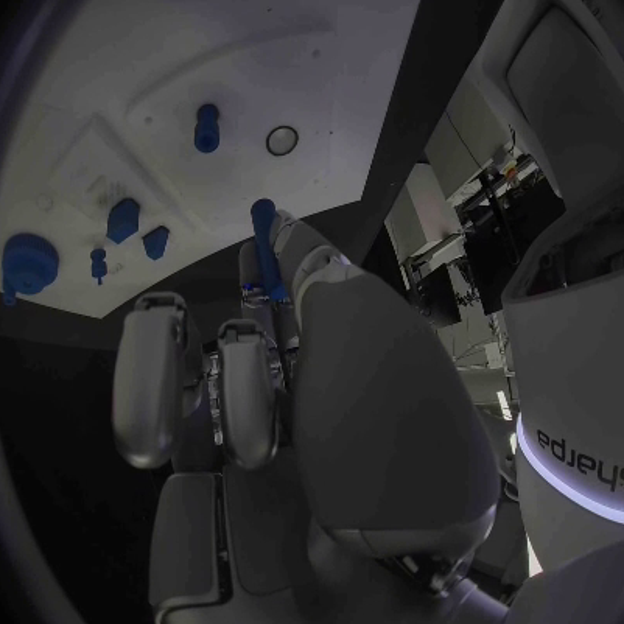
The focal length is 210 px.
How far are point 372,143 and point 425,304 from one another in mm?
1470

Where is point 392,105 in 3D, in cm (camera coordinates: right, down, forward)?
(6.0, -13.0, 12.5)

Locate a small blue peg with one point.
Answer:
[263, 227]

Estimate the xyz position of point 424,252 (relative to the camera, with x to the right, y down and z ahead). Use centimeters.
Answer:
(83.9, -36.3, 141.1)

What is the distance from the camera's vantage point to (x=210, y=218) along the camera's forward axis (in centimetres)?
16.9

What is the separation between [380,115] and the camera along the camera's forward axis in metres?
0.13

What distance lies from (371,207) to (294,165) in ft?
0.49

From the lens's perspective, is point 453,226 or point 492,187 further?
point 453,226

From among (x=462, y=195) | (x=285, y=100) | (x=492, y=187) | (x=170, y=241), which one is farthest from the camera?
(x=462, y=195)

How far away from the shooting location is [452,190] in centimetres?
80.7

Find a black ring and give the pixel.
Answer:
(283,140)

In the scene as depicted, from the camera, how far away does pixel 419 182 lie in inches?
48.22

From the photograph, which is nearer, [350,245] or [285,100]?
[285,100]

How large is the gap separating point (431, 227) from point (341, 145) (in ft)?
4.50

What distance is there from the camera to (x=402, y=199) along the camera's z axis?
4.129 feet

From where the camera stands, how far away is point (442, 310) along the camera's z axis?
1323 millimetres

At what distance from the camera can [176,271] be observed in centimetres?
21.6

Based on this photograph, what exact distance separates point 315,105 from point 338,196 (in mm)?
112

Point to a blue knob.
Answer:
[30, 260]

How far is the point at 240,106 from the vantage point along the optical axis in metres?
0.09
